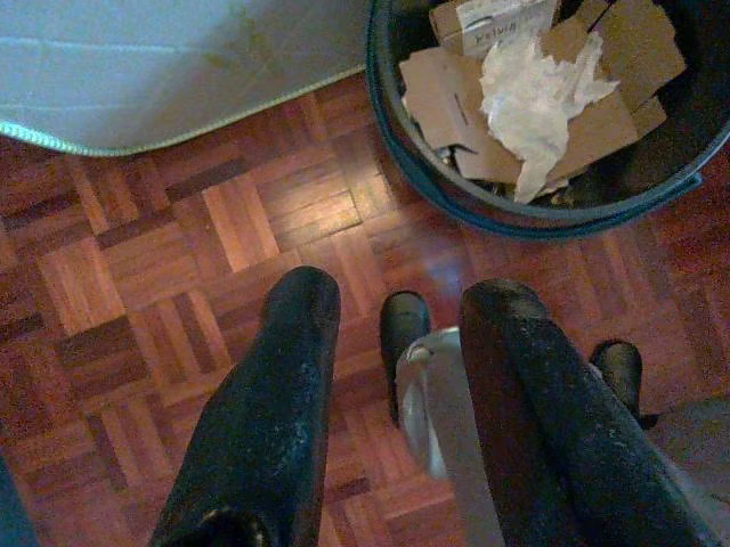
Figure out whether the surface at (387, 431) or the surface at (305, 415) is nearer the camera.
The surface at (305, 415), I think.
What depth would a depth sensor at the camera report for the parquet floor near (137, 275)?
It's roughly 64.4 centimeters from the lens.
How far are the surface at (82, 524) and the parquet floor near (137, 275) from each other?
Estimated: 38.4 centimeters.
More than 30 centimeters between the camera and the surface at (111, 234)? (yes/no)
Yes
From the camera's point of view, is the surface at (298, 125) more than 100 centimeters away? (yes/no)
No
Quick check: how far is the surface at (387, 431) from the surface at (298, 125)?
approx 44.1 centimeters
How far is the surface at (221, 150) from me, looking through this camera?
It's roughly 62.6 centimeters from the lens.
Kindly provide the distance between the surface at (221, 150) and the surface at (170, 382).
It's about 33.6 centimeters.
